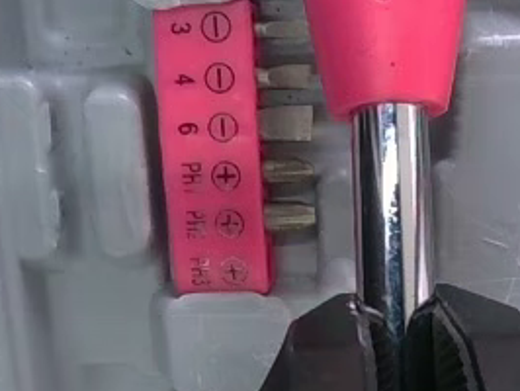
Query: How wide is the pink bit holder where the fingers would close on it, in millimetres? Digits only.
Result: 17
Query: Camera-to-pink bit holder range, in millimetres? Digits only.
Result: 125
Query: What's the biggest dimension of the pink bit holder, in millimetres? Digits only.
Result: 47
